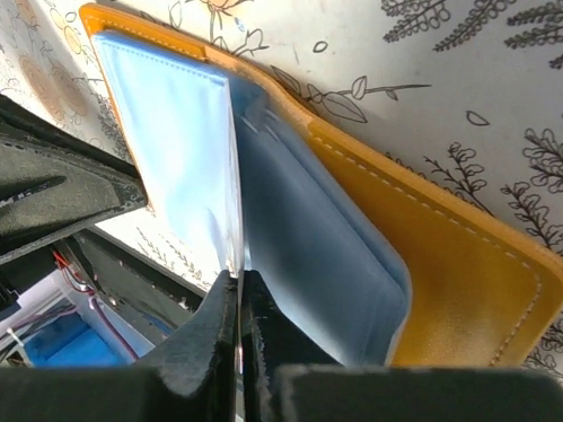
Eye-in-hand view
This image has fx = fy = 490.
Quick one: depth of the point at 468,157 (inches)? around 3.8 inches
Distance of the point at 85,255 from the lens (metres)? around 0.455 metres
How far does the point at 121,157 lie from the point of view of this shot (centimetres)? around 23.2 centimetres
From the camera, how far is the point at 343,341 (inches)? around 5.3 inches
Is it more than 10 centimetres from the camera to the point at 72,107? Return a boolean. true
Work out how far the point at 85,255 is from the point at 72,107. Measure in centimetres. around 24.9 centimetres
